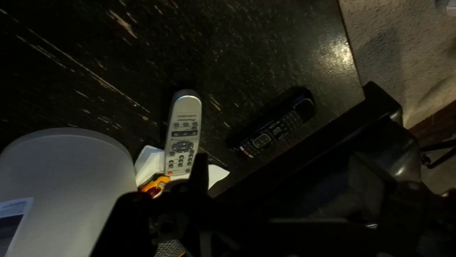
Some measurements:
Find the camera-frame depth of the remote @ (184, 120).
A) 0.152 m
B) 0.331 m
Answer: B)
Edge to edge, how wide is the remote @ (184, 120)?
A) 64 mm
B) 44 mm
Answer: B)
